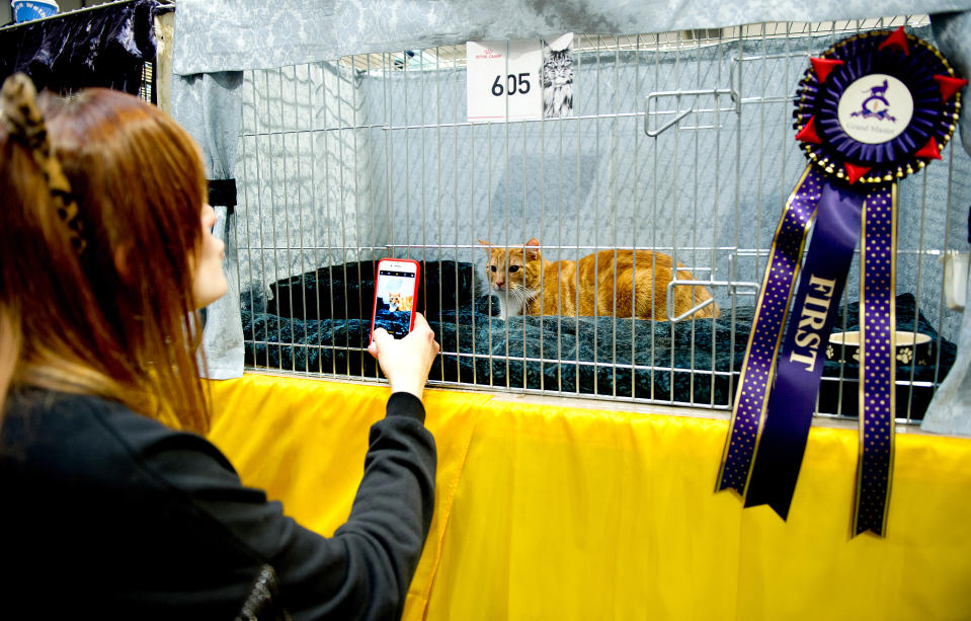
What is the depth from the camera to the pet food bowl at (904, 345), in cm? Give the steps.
Opposite edges: (828, 346), (931, 350)
Physical size across the line of sight: about 21.4 cm
Size in the image = sqrt((931 - 828)^2 + (350 - 346)^2) = 103 px
Focal length: about 620 px
Distance = focal length * physical size / size in the image = 620 * 21.4 / 103 = 128.8 cm
